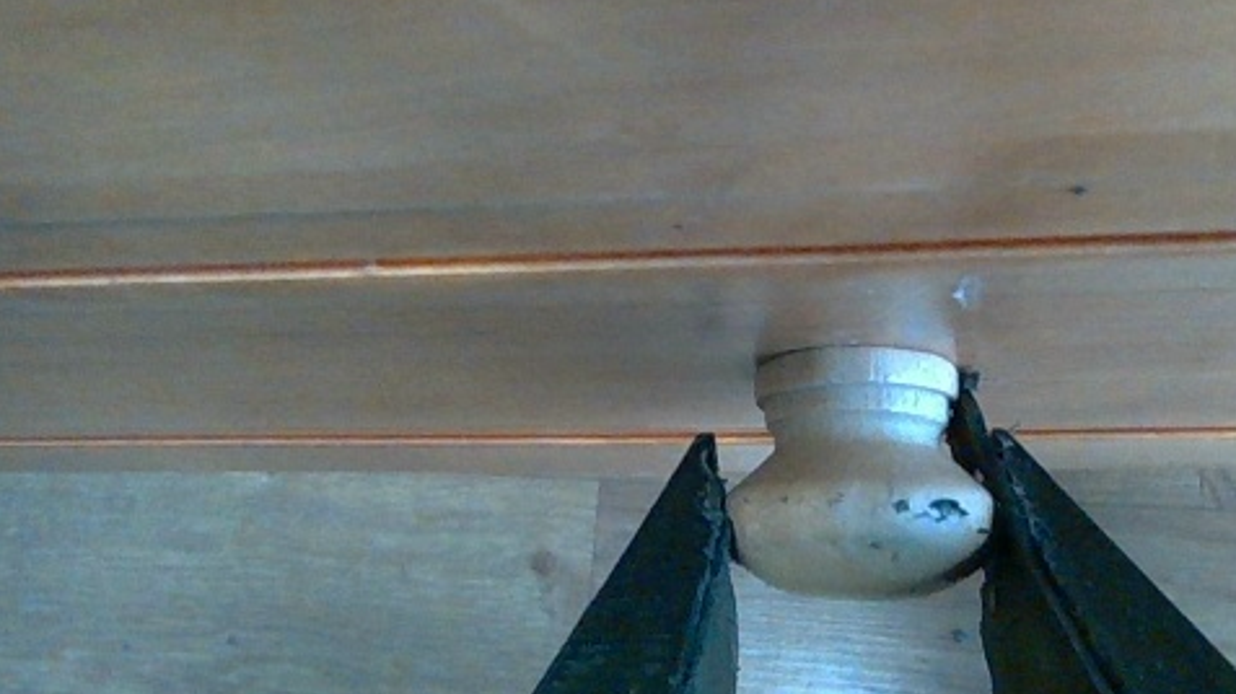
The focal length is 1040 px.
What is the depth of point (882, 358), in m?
0.085
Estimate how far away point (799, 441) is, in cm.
8.6
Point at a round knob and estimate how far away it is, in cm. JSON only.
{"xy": [858, 506], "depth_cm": 8.4}
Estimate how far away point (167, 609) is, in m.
0.437
